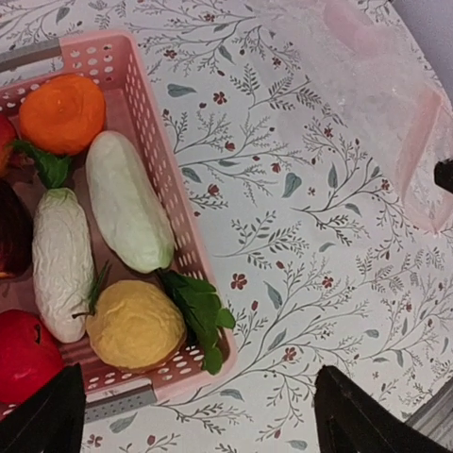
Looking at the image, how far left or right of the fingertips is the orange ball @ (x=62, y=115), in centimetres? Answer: left by 11.5cm
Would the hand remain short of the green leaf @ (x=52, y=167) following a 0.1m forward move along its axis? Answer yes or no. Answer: yes
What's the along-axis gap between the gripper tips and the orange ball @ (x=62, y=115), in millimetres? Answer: 195mm
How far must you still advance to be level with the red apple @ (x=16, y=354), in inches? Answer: 2.6in
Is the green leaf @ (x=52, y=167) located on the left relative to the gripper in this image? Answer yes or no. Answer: yes
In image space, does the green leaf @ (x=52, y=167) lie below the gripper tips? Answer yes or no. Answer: no
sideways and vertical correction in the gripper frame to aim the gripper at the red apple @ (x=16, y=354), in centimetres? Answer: left by 12.8cm / down by 7.6cm
